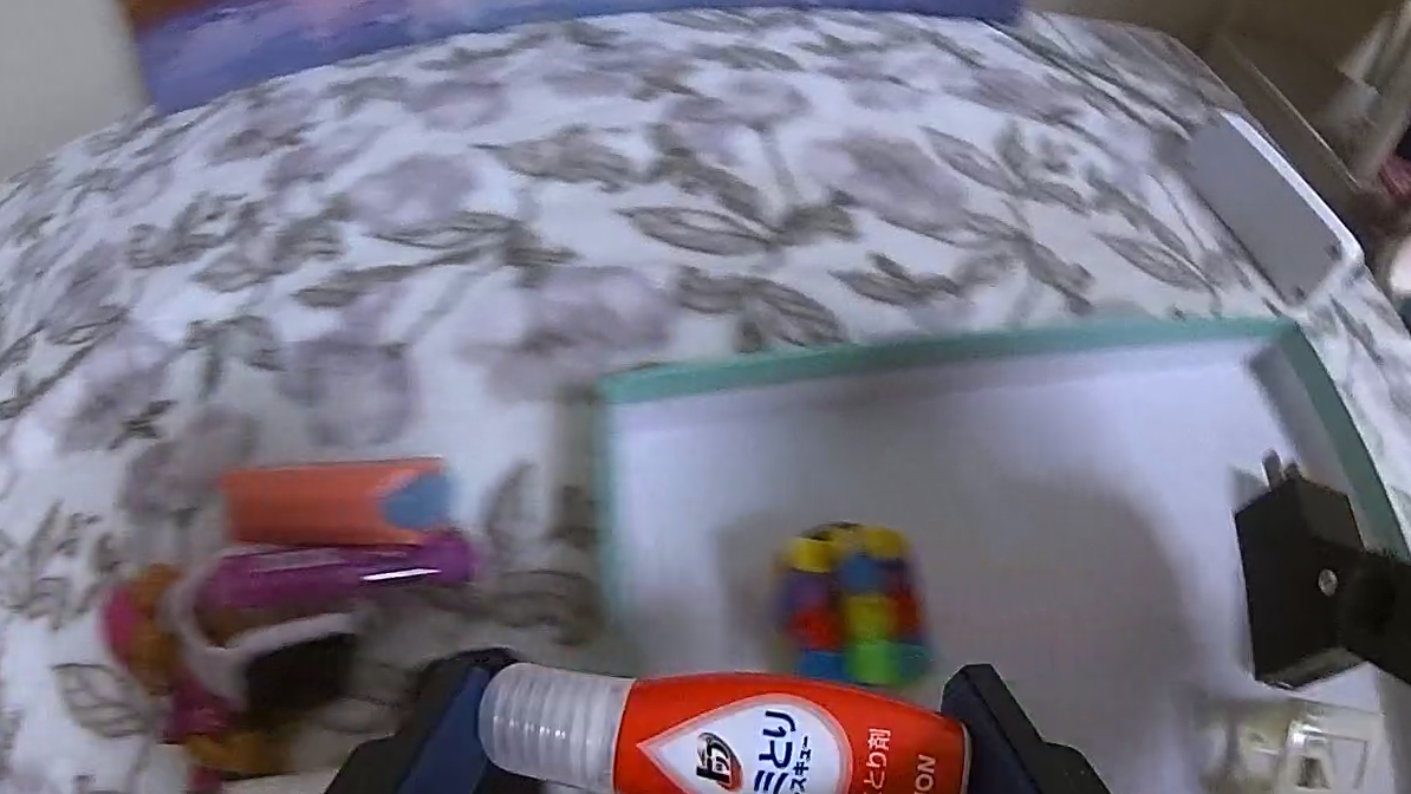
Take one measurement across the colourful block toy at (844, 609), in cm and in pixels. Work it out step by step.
Physical size ≈ 3.5 cm
Edge pixels: (778, 624), (917, 594)
Size in the image = √((917 − 778)² + (624 − 594)²) = 142 px
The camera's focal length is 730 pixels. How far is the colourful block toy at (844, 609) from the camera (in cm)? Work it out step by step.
Distance from the camera = focal length × physical size / size in the image = 730 × 3.5 / 142 = 18.0 cm
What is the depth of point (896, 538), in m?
0.178
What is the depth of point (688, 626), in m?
0.200
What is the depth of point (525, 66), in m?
0.336
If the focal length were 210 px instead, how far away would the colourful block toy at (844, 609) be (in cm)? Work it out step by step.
Distance from the camera = focal length × physical size / size in the image = 210 × 3.5 / 142 = 5.2 cm
